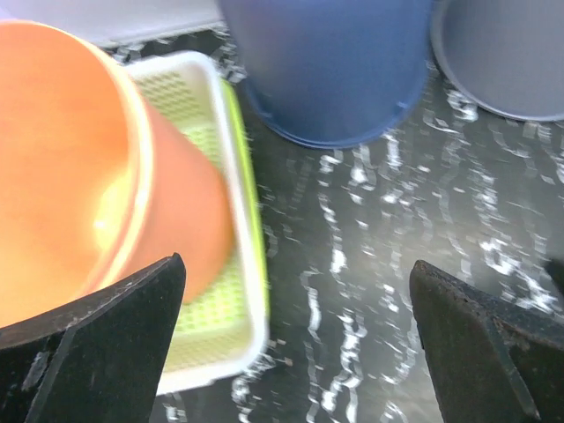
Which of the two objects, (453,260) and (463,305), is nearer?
(463,305)

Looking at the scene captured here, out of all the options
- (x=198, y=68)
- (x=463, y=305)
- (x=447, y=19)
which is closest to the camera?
(x=463, y=305)

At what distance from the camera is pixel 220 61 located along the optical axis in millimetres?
547

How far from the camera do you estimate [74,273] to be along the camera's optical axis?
46.5cm

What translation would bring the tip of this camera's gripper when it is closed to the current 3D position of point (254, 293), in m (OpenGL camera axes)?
(-0.032, -0.059, -0.219)

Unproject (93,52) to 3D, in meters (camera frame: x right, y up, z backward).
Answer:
(-0.128, 0.109, -0.266)

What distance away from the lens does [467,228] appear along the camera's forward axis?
0.440 metres

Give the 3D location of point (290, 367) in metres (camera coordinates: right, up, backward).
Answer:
(0.011, -0.185, -0.450)

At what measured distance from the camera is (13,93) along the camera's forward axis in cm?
35.4

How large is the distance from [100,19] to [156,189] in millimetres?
434

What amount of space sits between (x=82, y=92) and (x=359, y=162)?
313mm

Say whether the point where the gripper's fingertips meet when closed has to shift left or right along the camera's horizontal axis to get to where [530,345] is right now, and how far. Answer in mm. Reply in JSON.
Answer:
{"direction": "right", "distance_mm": 40}

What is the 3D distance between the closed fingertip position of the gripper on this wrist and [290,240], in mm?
330

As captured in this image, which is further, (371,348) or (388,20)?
(371,348)

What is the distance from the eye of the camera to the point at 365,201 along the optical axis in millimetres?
470

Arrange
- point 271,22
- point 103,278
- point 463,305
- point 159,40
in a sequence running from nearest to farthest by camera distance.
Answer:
point 463,305, point 103,278, point 271,22, point 159,40

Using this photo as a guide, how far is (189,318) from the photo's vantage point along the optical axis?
1.545 ft

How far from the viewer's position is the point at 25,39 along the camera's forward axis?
305 mm

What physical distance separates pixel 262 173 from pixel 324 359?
0.800 feet

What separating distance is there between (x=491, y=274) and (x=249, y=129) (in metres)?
0.351

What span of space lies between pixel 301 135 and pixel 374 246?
0.540 ft

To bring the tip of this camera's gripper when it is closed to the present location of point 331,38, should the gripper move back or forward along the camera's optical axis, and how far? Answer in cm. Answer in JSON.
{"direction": "forward", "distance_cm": 14.8}

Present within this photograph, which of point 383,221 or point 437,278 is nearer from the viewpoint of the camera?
point 437,278

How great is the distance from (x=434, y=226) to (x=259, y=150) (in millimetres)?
243

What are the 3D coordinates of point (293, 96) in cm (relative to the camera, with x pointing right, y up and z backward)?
(1.3, 11.8, -39.4)

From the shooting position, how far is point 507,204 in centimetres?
43.6

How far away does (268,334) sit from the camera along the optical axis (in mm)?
462
